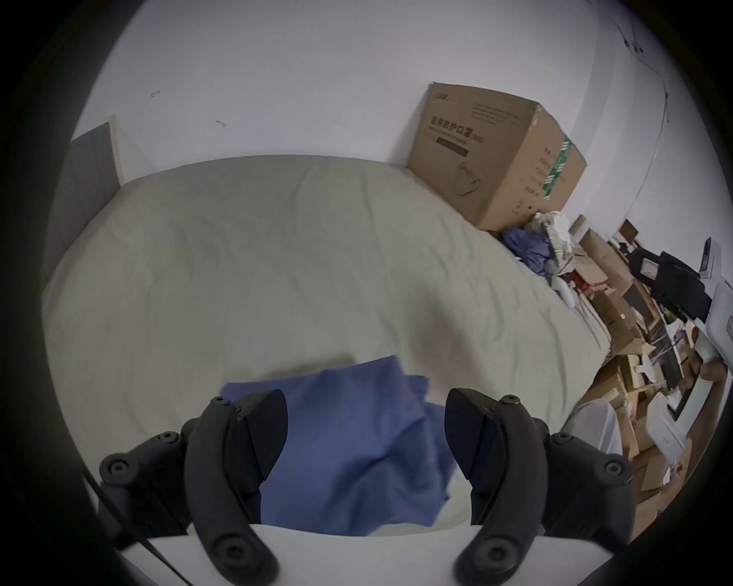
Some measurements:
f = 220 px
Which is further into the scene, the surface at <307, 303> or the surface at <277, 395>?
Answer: the surface at <307, 303>
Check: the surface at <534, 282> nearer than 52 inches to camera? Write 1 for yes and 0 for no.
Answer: 1
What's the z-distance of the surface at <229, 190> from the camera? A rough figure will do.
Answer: approximately 19 inches
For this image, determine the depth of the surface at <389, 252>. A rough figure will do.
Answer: approximately 17 inches
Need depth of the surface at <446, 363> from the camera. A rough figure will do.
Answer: approximately 12 inches
